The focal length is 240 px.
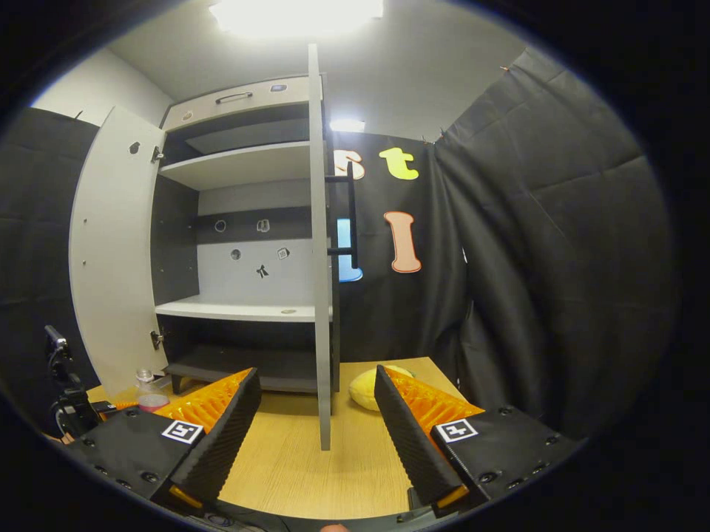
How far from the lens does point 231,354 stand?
66.5cm

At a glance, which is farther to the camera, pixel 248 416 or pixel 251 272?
pixel 251 272

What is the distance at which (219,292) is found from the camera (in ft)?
2.310

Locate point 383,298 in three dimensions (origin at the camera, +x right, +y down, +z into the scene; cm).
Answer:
(12.1, 15.1, 97.3)

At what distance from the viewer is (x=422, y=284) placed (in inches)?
40.37

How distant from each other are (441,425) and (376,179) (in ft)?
3.861

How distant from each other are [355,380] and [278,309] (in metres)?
0.320

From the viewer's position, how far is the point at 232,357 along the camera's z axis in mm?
636

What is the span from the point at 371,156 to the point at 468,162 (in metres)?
0.512

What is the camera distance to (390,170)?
1.143 metres

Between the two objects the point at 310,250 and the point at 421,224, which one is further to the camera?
the point at 421,224

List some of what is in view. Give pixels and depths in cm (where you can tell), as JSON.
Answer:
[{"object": "table", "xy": [288, 466]}, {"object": "bottle", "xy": [147, 384], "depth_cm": 28.6}]

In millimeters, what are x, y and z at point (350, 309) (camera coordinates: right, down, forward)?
(-14, 202, 940)

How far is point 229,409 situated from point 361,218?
98.8 centimetres

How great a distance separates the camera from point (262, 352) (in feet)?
2.345

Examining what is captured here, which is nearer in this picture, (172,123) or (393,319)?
(172,123)

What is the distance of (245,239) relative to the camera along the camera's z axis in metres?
0.712

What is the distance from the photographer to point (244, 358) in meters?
0.647
